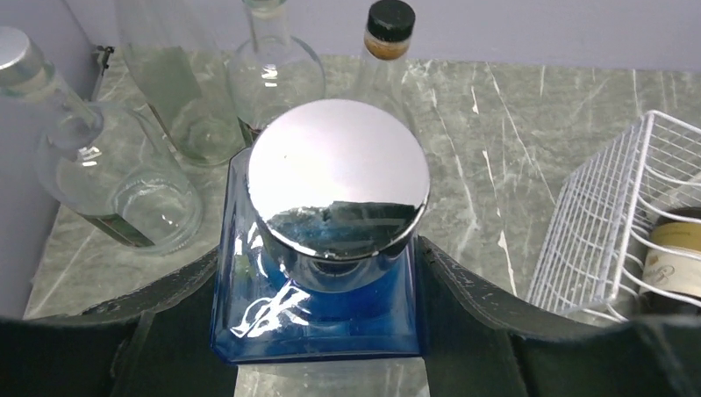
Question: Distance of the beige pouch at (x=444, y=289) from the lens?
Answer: No beige pouch in view

